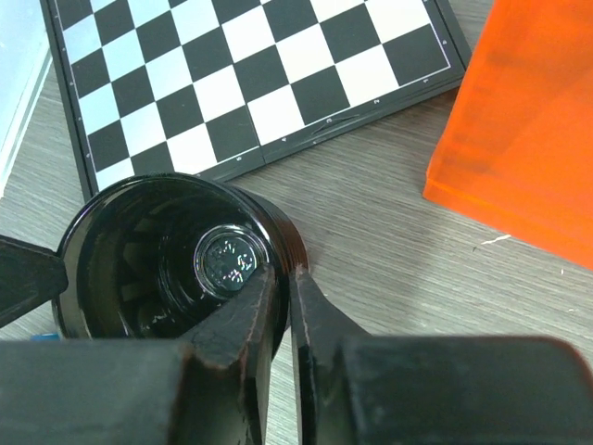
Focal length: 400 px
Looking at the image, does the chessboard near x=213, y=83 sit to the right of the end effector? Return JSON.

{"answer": false}

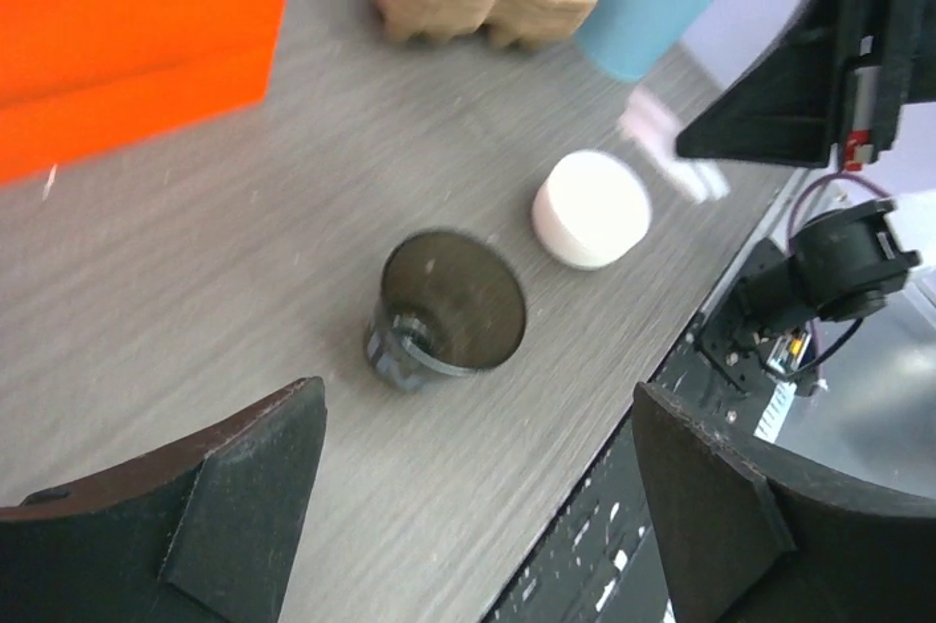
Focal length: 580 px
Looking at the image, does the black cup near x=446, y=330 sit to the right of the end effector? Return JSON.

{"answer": false}

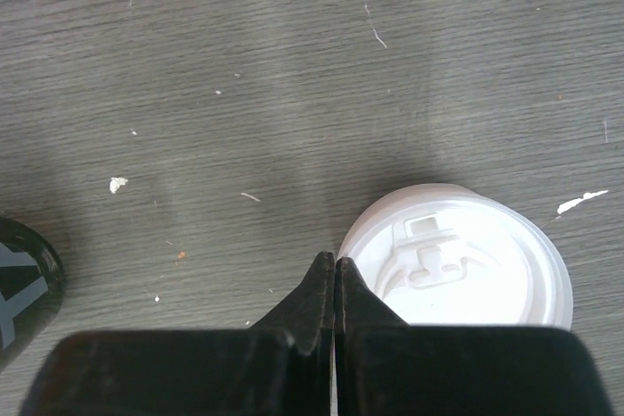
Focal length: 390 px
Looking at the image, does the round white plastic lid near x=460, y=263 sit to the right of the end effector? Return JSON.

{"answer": true}

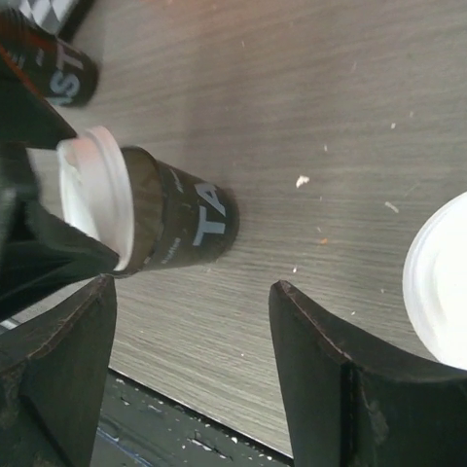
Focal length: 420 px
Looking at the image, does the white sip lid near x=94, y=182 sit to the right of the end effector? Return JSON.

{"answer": false}

